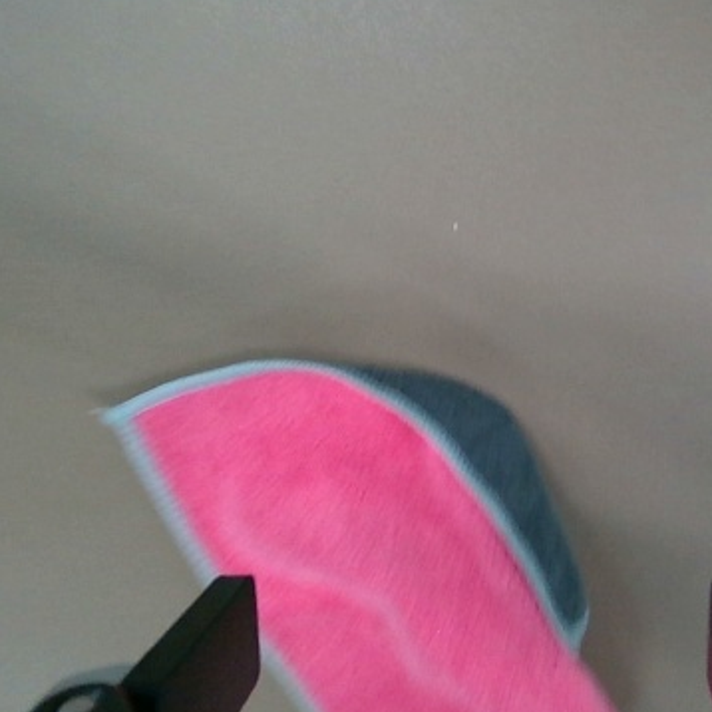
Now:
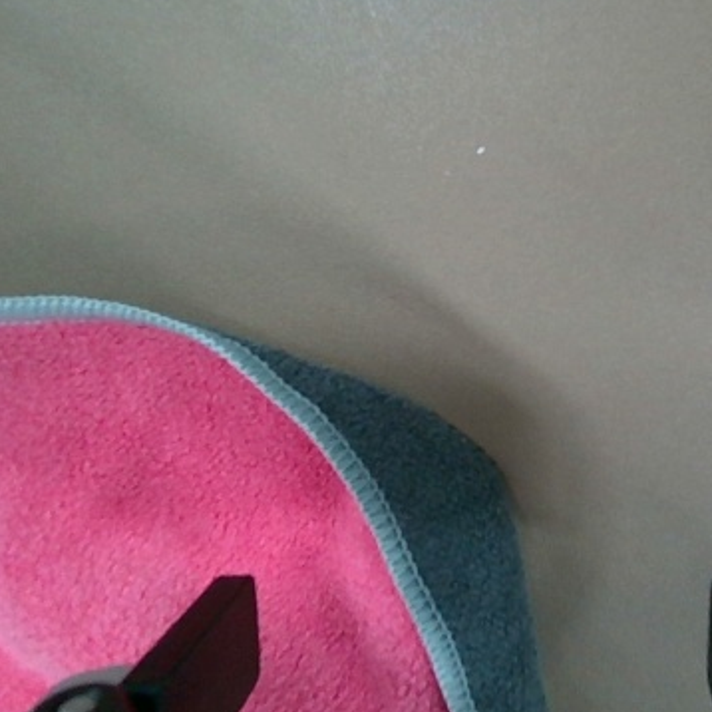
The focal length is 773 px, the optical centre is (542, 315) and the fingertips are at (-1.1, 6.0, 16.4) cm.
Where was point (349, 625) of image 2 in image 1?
[442, 511]
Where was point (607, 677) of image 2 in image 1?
[599, 512]
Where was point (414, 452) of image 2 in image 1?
[458, 405]
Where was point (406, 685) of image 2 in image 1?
[481, 534]
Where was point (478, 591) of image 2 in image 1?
[510, 477]
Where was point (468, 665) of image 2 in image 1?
[512, 517]
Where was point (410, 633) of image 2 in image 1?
[477, 508]
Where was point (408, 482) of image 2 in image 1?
[458, 423]
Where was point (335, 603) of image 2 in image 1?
[432, 501]
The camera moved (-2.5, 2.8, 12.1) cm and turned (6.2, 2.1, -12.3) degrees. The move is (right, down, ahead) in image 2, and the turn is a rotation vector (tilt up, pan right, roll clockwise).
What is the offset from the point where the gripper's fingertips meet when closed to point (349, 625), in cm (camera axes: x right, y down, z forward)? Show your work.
In image 1: (442, 511)
Lens distortion: small
With the camera's turn undone = (442, 511) rotated by (-6.2, -2.1, 12.3) degrees = (359, 573)
Shift in y = 573 - 625 = -52 px
Pixels from centre = 573 - 315 = 258 px
Depth = (focal length · move down - pixels from centre · move ahead) / shift = (773 · 2.8 - 258 · 12.1) / (-52) = (2164.4 - 3121.8) / (-52) = -957.4 / (-52) = 18.4 cm
Right of the camera = (x - centre x) · depth / focal length = (349 - 542) · 18.4 / 773 = -4.6 cm
Down from the camera = (y - centre y) · depth / focal length = (625 - 315) · 18.4 / 773 = 7.4 cm
Offset = (right, down, depth) - fingertips = (-4.6, 7.4, 18.4) - (-1.1, 6.0, 16.4) = (-3.5, 1.4, 2.0) cm
Would closing now pinch that exact spot? no
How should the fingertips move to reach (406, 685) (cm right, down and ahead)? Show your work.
In image 1: (481, 534)
Lens distortion: small
With the camera's turn undone = (481, 534) rotated by (-6.2, -2.1, 12.3) degrees = (393, 606)
Shift in y = 606 - 685 = -79 px
Pixels from centre = 606 - 315 = 291 px
Depth = (focal length · move down - pixels from centre · move ahead) / shift = (773 · 2.8 - 291 · 12.1) / (-79) = (2164.4 - 3521.1) / (-79) = -1356.7 / (-79) = 17.2 cm
Right of the camera = (x - centre x) · depth / focal length = (406 - 542) · 17.2 / 773 = -3.0 cm
Down from the camera = (y - centre y) · depth / focal length = (685 - 315) · 17.2 / 773 = 8.2 cm
Offset = (right, down, depth) - fingertips = (-3.0, 8.2, 17.2) - (-1.1, 6.0, 16.4) = (-1.9, 2.2, 0.8) cm
Would closing now pinch that exact spot? no
